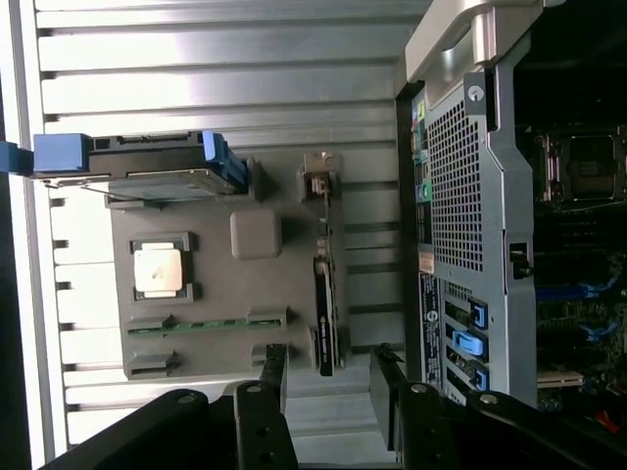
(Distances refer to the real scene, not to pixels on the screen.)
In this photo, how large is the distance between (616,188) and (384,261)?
0.228m

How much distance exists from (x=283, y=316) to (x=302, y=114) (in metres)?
0.192

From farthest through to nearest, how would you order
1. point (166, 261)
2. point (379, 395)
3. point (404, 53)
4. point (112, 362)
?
point (112, 362) > point (166, 261) > point (404, 53) > point (379, 395)

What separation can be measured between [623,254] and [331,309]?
0.290 metres

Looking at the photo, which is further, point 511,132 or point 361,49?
point 361,49

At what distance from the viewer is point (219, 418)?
97 mm

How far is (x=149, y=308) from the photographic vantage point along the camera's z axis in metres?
0.361

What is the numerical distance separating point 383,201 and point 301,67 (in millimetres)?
151

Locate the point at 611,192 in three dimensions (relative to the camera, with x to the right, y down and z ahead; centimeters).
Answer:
(28.1, -4.4, 35.8)

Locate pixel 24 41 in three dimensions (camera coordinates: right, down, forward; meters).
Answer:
(-0.274, -0.188, 0.362)

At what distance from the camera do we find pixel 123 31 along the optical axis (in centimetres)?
36.4

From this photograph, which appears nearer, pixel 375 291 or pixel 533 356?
pixel 533 356

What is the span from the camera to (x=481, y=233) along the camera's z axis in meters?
0.233

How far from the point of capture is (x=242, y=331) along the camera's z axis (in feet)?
1.203

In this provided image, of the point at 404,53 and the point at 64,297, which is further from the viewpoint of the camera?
the point at 64,297

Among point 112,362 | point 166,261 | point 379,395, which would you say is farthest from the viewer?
point 112,362

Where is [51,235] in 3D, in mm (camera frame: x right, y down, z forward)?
(-251, -4, 367)

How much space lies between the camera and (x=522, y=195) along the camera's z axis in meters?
0.207

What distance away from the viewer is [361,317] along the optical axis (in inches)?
14.82

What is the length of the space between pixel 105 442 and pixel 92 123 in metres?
0.367

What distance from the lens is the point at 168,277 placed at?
0.348 m

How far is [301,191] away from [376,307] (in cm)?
13.7

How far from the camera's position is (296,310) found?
37.0cm
